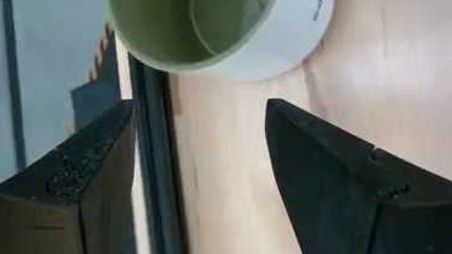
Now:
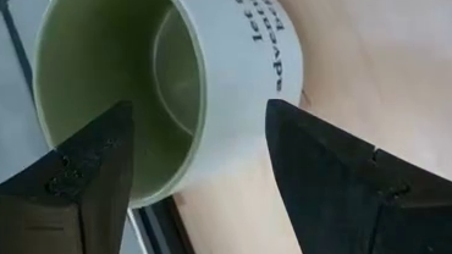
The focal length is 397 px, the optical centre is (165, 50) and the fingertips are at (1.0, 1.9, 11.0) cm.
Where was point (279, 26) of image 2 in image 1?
out of view
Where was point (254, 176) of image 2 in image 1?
[253, 89]
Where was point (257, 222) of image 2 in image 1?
[245, 139]
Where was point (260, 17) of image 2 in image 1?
out of view
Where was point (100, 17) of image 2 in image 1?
out of view
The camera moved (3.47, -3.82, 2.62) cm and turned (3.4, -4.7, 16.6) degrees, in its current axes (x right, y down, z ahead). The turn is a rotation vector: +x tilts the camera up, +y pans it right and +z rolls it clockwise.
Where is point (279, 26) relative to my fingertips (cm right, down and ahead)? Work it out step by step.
Same point in image 1: out of view, so can't triangulate
Depth by eye ≈ 15.1 cm
Right of the camera = (x - centre x) × depth / focal length = (279 - 165) × 15.1 / 397 = 4.3 cm
Down from the camera = (y - centre y) × depth / focal length = (26 - 50) × 15.1 / 397 = -0.9 cm
Offset = (right, down, depth) - fingertips = (4.3, -0.9, 15.1) - (1.0, 1.9, 11.0) = (3.3, -2.8, 4.1) cm
Between the fingers? no
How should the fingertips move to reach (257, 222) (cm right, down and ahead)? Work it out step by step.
Same point in image 1: (245, 139)
Lens distortion: small
Corrected for the turn = (245, 139) rotated by (-3.4, 4.7, -16.6) degrees = (307, 134)
Disparity in y = 134 - 222 = -88 px
Pixels from centre = 134 - 50 = 84 px
Depth = (focal length × move down - pixels from centre × move ahead) / disparity = (397 × (-3.82) - 84 × 2.62) / (-88) = (-1516.54 - 220.08) / (-88) = -1736.62 / (-88) = 19.7 cm
Right of the camera = (x - centre x) × depth / focal length = (257 - 165) × 19.7 / 397 = 4.6 cm
Down from the camera = (y - centre y) × depth / focal length = (222 - 50) × 19.7 / 397 = 8.5 cm
Offset = (right, down, depth) - fingertips = (4.6, 8.5, 19.7) - (1.0, 1.9, 11.0) = (3.6, 6.6, 8.7) cm
Between the fingers? no
